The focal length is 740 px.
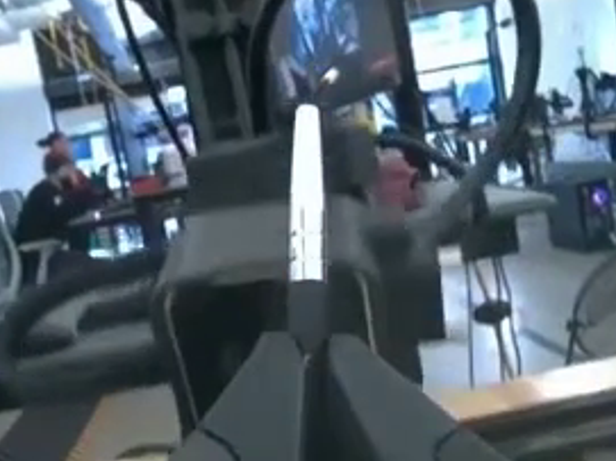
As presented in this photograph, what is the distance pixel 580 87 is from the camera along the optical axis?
16.062 feet

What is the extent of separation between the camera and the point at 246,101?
0.310 m

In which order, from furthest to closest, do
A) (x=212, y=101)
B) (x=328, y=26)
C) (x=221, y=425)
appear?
(x=328, y=26) > (x=212, y=101) > (x=221, y=425)

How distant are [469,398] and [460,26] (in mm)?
4328

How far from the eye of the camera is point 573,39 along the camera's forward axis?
4.903 metres

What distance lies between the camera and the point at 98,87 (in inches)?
186.07

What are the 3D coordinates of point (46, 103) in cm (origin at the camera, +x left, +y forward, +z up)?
(175.1, 477.8, 85.0)

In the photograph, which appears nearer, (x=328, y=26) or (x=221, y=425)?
(x=221, y=425)

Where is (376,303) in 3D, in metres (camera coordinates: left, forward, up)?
(-0.013, 0.153, -0.015)

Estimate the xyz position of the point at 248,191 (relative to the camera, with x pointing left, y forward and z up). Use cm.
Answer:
(1.8, 21.9, 1.1)

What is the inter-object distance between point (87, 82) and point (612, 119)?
3.316 meters

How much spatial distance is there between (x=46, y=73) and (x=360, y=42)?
169.49 inches

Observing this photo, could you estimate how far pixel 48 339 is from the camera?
2.797 ft

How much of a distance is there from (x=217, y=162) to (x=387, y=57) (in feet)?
2.054

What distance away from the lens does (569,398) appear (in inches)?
23.98

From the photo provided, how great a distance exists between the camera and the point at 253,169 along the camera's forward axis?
0.720 feet

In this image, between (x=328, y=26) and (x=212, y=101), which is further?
(x=328, y=26)

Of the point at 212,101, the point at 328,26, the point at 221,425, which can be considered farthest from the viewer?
the point at 328,26

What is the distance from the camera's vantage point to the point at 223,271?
6.12 inches

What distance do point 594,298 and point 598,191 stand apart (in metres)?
2.061

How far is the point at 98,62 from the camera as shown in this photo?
4705 millimetres
